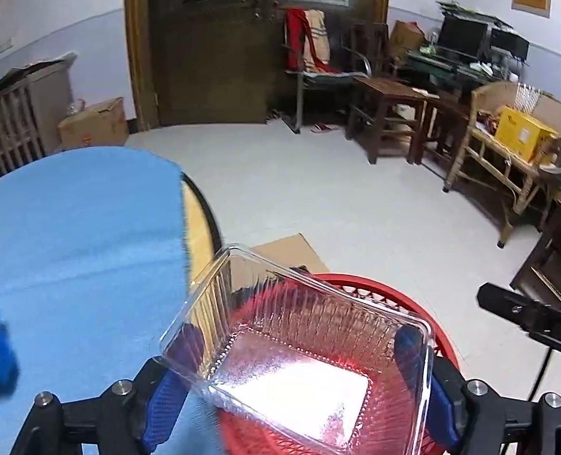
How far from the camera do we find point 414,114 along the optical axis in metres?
1.702

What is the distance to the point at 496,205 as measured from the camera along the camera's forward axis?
1502mm

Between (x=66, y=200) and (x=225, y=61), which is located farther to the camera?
(x=225, y=61)

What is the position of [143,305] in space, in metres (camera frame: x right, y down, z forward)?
(-0.123, 0.067, 0.236)

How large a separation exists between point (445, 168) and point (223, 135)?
1650mm

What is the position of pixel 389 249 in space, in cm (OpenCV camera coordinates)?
(46.3, 9.1, 119.3)

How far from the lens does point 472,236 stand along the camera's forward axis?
1266 millimetres

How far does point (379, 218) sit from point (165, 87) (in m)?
1.996

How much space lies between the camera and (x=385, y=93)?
1489 mm

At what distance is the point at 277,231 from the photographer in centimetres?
128.3

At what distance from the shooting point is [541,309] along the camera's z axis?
0.105m

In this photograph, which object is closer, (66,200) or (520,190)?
(66,200)

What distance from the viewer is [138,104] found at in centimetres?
212.0

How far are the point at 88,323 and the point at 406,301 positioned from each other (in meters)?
0.331

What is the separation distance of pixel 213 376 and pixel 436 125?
7.432ft

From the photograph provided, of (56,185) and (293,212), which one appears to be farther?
(293,212)

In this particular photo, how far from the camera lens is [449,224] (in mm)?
1335

